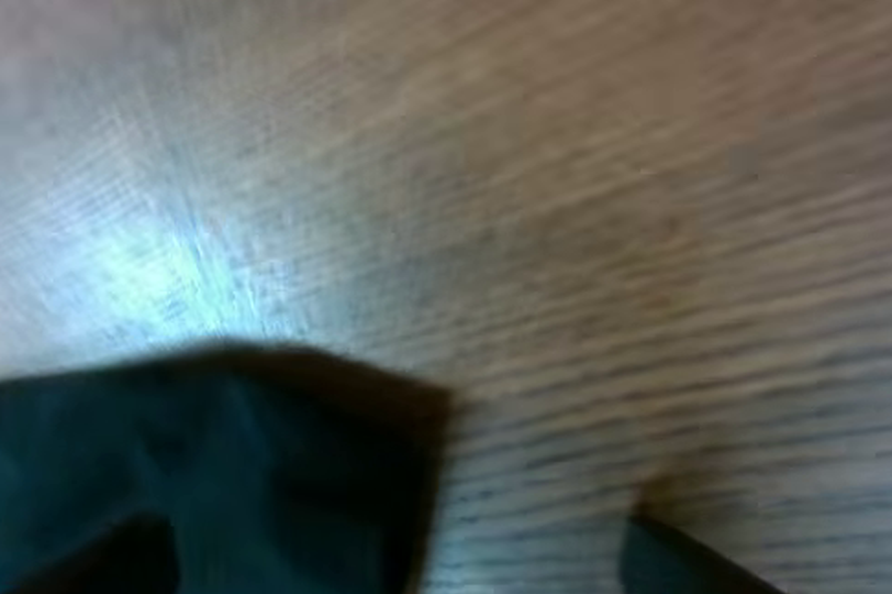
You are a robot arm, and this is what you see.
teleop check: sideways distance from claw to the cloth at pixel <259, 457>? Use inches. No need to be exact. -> About 1 inch to the left.
